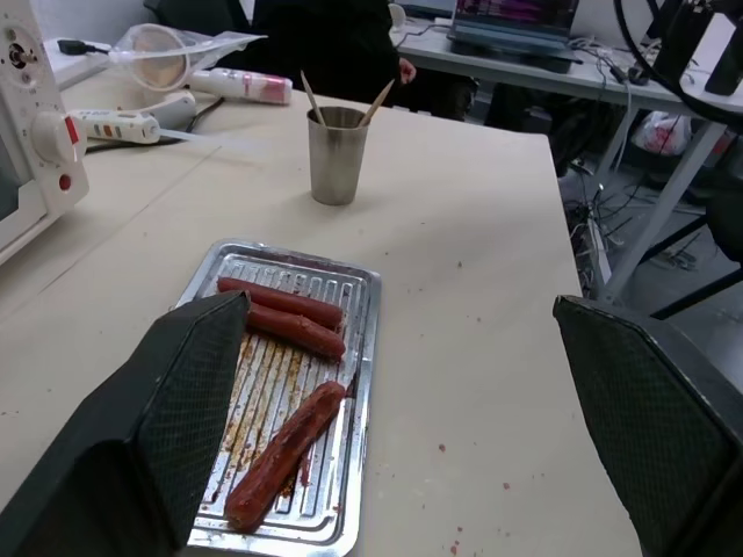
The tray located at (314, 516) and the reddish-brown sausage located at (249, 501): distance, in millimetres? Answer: 32 mm
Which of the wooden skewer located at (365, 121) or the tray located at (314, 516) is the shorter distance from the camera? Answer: the tray
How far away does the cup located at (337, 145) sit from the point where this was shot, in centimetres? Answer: 41.9 cm
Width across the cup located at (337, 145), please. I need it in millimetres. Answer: 50 mm
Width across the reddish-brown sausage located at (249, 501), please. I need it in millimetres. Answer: 18 mm
